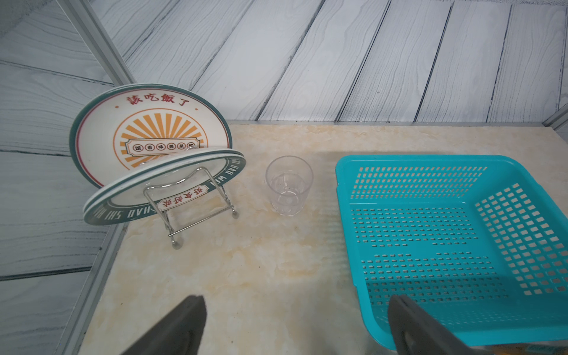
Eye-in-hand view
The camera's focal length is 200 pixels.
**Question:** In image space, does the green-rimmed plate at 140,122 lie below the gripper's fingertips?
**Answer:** No.

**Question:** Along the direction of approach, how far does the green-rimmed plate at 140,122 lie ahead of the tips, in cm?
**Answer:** Looks like 21.2cm.

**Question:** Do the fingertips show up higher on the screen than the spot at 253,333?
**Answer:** Yes.

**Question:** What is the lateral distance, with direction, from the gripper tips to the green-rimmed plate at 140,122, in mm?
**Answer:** Best guess: 201mm left.

